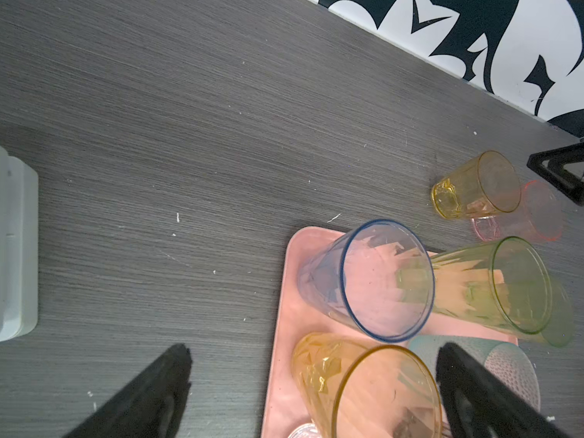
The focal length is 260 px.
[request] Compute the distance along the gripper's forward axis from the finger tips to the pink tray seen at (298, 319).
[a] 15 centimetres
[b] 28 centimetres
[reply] a
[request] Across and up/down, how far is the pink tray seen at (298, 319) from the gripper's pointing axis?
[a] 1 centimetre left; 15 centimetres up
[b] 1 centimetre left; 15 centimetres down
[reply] b
